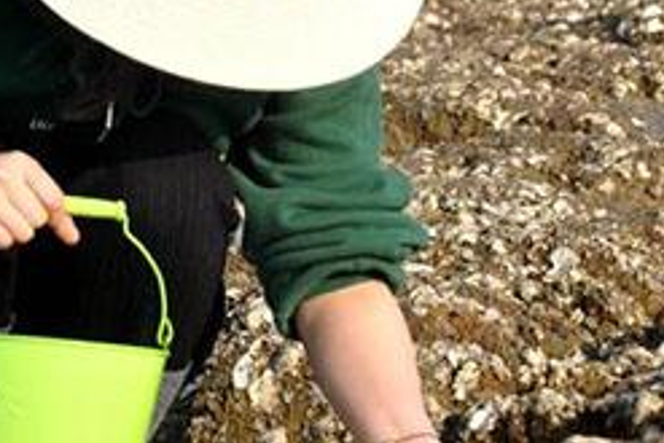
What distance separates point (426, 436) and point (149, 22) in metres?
0.64

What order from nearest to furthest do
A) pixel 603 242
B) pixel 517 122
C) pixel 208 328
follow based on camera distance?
pixel 208 328 < pixel 603 242 < pixel 517 122

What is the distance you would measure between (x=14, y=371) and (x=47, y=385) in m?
0.04

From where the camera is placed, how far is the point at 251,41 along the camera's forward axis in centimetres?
270

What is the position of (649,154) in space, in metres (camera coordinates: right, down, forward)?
(0.63, -0.13, 4.84)

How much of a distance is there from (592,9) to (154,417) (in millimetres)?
3583

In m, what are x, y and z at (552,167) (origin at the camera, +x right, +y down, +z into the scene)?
(0.43, -0.11, 4.80)

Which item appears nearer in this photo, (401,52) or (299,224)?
(299,224)

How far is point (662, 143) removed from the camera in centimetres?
493

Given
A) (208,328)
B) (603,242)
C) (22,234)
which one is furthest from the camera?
(603,242)

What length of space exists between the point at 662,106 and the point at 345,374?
2572 mm

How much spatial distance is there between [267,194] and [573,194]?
167 centimetres

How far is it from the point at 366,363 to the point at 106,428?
44 centimetres

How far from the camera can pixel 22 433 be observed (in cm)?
266

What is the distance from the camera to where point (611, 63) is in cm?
574

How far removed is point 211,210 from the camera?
3.00 meters

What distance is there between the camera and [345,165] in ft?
10.1

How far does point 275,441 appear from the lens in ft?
11.7

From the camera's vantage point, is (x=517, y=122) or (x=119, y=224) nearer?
(x=119, y=224)

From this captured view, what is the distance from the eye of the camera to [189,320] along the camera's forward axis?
10.0ft

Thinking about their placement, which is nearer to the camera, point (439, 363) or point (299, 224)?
point (299, 224)

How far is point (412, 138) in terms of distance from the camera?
524cm

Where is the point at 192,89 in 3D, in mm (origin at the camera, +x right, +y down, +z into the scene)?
(-176, -166, 3029)
